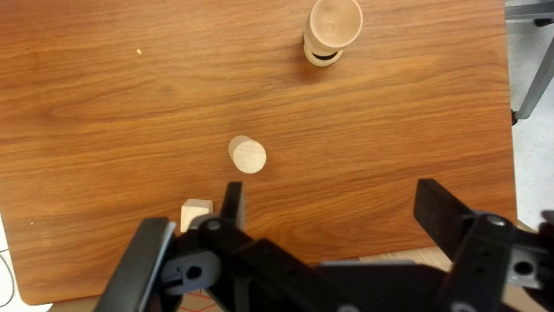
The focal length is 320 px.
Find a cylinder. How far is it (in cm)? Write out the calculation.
Position in the image: (249, 157)
Edge pixels: (239, 169), (253, 140)
Span in the image = √((253 - 239)² + (169 - 140)²) = 32 px
True span ≈ 3.1 cm
Depth = focal length · true span / span in the image = 320 · 3.1 / 32 = 31.0 cm
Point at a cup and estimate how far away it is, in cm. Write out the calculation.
Position in the image: (333, 26)
Edge pixels: (304, 33), (359, 33)
Span in the image = 359 - 304 = 55 px
True span ≈ 5.1 cm
Depth = focal length · true span / span in the image = 320 · 5.1 / 55 = 29.7 cm
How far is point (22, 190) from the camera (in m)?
0.348
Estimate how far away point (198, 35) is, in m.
0.337
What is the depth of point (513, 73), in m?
1.068
